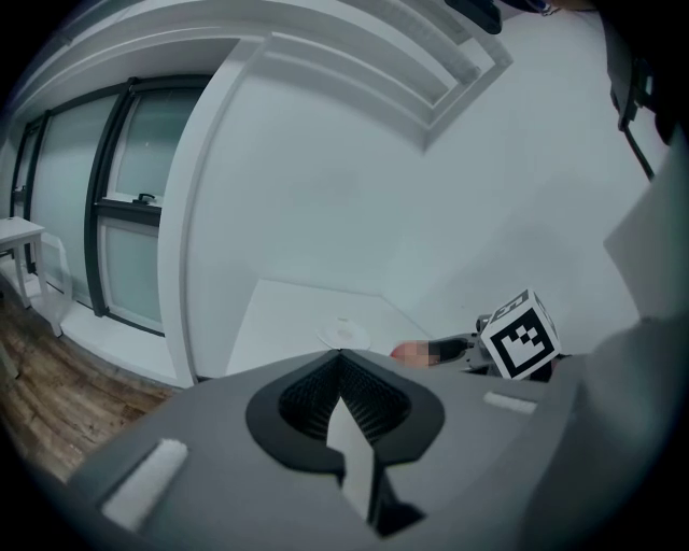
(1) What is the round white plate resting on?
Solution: The plate is resting on a white table.
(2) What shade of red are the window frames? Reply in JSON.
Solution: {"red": false, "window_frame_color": "dark grey or black"}
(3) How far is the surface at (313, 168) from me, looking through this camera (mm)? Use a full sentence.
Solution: The estimated depth of the surface at (313, 168) from the camera is 569 mm.
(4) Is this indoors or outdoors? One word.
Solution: Indoors
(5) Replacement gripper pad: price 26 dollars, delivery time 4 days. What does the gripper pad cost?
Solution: The replacement gripper pad costs 26 dollars.
